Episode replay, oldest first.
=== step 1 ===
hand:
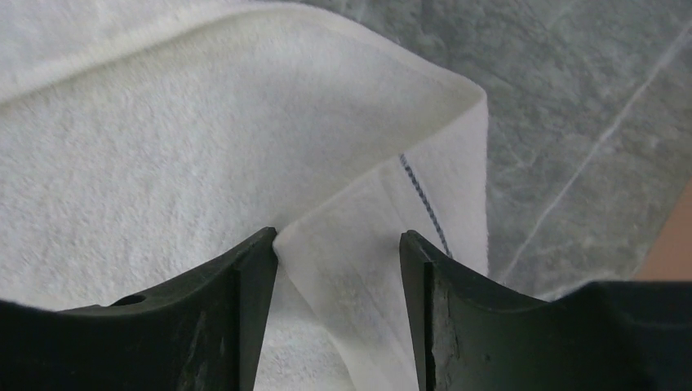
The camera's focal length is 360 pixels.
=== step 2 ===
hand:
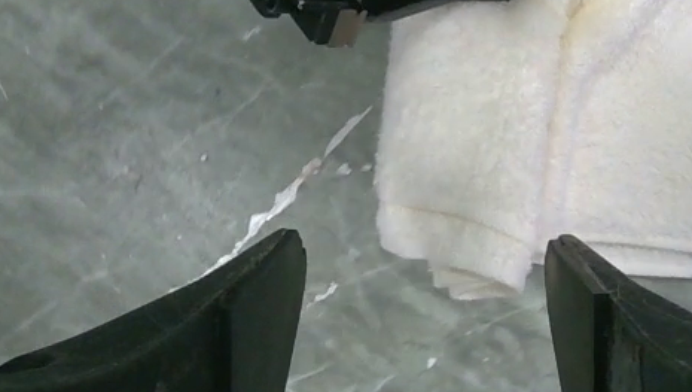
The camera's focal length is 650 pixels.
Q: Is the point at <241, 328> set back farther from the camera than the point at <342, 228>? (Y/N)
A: N
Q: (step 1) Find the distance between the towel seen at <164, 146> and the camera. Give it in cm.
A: 13.4
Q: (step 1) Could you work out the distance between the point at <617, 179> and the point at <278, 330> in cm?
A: 22.3
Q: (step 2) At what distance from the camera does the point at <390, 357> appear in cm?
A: 25.2
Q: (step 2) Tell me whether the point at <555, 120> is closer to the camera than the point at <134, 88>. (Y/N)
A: Y
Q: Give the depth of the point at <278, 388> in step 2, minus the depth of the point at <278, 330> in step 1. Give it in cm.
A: -3.0
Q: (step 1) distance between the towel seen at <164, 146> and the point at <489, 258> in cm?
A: 17.0
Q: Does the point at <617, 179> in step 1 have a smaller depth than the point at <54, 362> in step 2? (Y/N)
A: N
